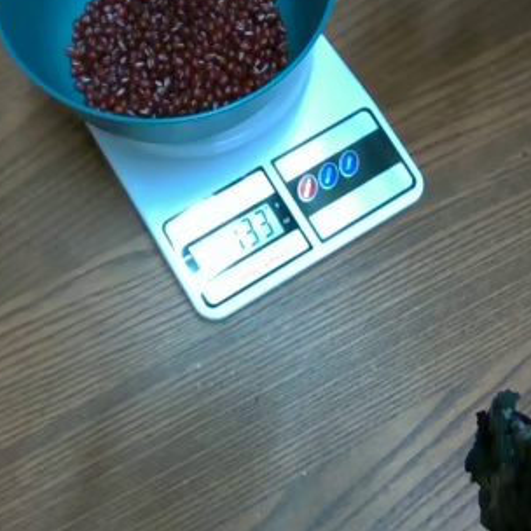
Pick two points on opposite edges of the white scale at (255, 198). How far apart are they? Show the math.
Real size: about 15.2 cm
Opposite edges: (149, 228), (370, 98)
Size in pixels = sqrt((370 - 149)^2 + (228 - 98)^2) = 256 px
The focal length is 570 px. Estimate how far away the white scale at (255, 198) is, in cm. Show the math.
Depth = focal length * real size / size in pixels = 570 * 15.2 / 256 = 33.8 cm
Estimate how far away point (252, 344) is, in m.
0.32
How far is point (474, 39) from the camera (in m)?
0.37
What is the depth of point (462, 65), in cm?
36.5
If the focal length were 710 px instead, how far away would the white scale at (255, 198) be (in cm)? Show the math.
Depth = focal length * real size / size in pixels = 710 * 15.2 / 256 = 42.2 cm
